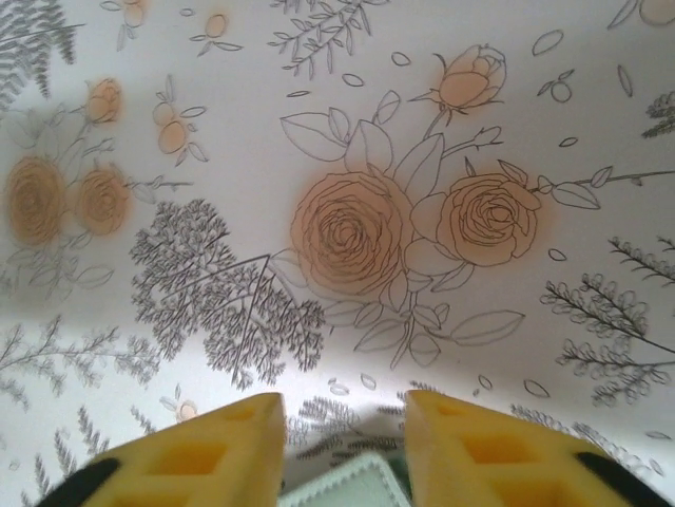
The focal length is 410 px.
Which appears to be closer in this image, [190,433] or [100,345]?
[190,433]

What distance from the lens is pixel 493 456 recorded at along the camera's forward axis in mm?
73

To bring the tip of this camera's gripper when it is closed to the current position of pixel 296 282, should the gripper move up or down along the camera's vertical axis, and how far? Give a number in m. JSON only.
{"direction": "up", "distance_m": 0.026}

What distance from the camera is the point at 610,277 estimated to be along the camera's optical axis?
4.14 inches

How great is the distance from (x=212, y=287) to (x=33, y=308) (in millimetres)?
97

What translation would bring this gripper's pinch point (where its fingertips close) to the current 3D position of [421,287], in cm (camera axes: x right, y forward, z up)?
(2.3, 2.9, 2.5)

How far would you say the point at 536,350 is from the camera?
11.1cm

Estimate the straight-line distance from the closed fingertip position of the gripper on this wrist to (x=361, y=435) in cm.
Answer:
4.2

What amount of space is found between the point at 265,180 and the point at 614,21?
107mm

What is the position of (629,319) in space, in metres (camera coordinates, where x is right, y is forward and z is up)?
(0.074, 0.104, -0.017)

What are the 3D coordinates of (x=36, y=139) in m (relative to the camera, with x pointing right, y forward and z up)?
(-0.133, 0.178, 0.049)

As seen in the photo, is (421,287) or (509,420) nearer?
(509,420)

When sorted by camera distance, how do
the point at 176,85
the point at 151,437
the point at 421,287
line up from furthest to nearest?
the point at 176,85
the point at 421,287
the point at 151,437

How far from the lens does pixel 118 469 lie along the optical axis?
61 millimetres

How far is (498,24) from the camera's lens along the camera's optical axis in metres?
0.11

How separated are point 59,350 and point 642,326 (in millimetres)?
211

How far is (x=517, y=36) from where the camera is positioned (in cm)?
11.1

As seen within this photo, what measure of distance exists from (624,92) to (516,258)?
1.94 inches

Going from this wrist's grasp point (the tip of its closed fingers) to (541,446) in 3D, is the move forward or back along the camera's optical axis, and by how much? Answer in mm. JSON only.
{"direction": "back", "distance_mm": 28}

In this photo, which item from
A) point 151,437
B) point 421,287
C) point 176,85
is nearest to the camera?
point 151,437

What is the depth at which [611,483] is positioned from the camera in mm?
56

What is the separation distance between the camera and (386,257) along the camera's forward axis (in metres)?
0.12

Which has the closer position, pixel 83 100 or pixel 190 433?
pixel 190 433

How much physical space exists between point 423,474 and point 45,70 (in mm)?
210

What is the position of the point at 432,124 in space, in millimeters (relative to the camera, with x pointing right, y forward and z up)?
(27, 120, 38)

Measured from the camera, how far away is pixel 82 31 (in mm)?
167

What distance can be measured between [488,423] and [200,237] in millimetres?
114
